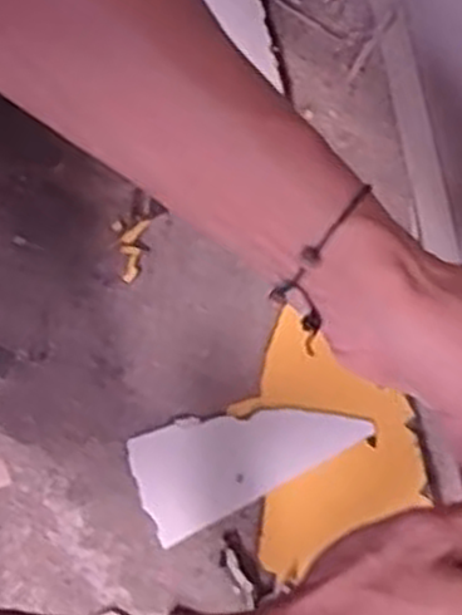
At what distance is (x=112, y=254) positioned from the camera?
675 mm

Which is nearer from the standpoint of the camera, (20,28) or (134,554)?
(20,28)

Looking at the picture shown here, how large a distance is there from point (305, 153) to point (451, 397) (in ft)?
0.338

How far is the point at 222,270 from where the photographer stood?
682 millimetres

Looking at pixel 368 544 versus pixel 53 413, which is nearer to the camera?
pixel 368 544

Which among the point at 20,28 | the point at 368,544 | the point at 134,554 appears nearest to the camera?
the point at 20,28

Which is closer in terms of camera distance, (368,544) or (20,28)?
(20,28)

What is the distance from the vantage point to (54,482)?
0.636m

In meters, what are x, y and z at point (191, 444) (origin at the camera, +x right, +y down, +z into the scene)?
(-0.028, 0.095, 0.648)

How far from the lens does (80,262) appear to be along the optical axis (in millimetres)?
672

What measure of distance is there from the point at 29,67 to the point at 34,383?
1.170ft

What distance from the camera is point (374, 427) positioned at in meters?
0.653

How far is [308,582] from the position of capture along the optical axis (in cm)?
36.6

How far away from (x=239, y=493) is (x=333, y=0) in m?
0.394

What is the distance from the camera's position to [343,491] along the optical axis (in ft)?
2.104

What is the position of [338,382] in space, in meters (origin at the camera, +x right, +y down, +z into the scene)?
(0.075, 0.052, 0.664)

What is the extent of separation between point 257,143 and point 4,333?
377 millimetres

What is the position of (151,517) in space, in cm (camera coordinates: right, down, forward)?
(-5.4, 14.2, 63.4)

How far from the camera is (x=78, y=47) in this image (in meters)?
0.319

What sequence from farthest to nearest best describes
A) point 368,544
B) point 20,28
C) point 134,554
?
point 134,554
point 368,544
point 20,28

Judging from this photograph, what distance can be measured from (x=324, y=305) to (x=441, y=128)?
356 mm

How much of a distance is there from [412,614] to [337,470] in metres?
0.298

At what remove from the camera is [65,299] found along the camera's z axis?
66.6cm
